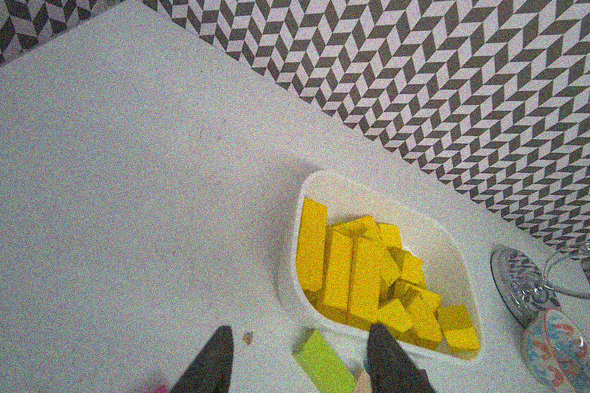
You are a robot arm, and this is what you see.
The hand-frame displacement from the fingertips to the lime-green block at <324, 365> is 3.6 centimeters right, 17.2 centimeters down and 8.5 centimeters forward.
